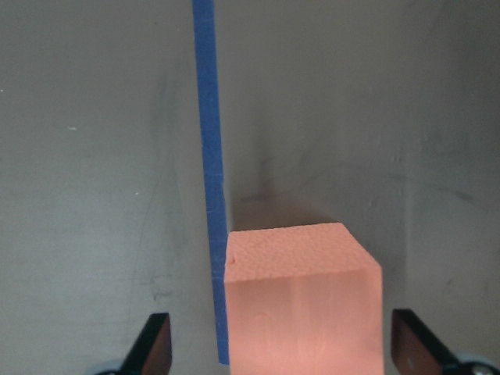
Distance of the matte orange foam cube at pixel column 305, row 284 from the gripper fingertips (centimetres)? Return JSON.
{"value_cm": 3.6}
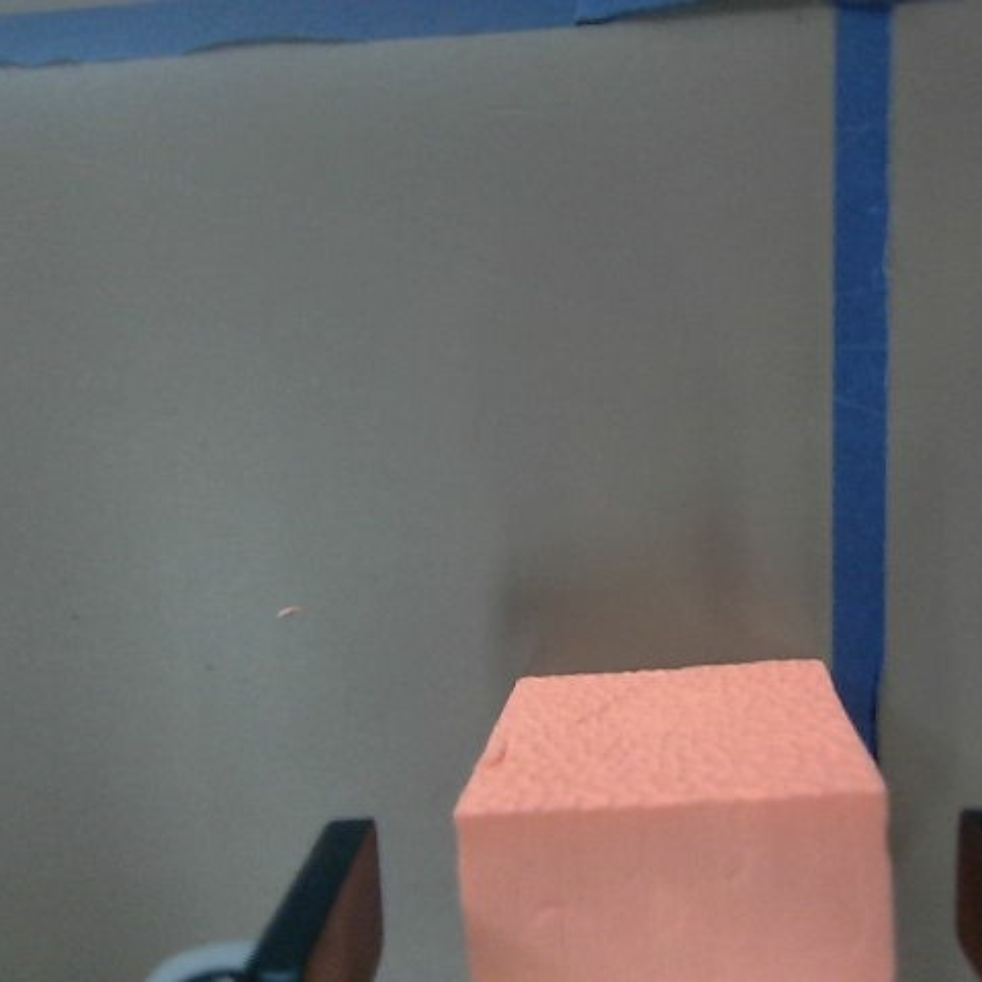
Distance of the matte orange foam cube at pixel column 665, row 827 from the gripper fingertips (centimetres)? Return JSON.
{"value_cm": 3.8}
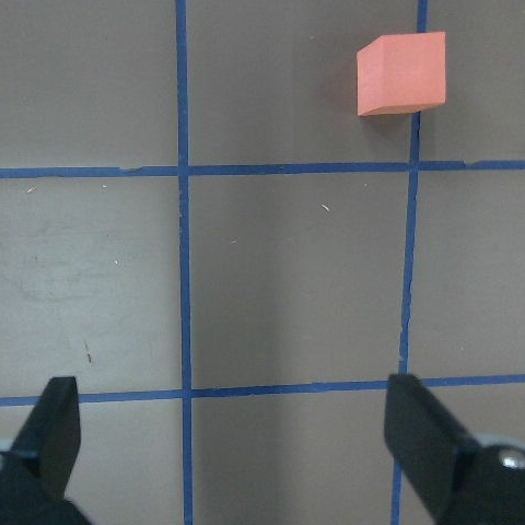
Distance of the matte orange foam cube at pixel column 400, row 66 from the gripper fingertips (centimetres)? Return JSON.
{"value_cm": 40.1}
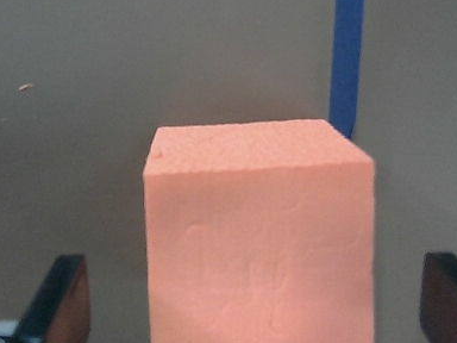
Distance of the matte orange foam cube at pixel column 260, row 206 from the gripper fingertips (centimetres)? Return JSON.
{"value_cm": 2.7}
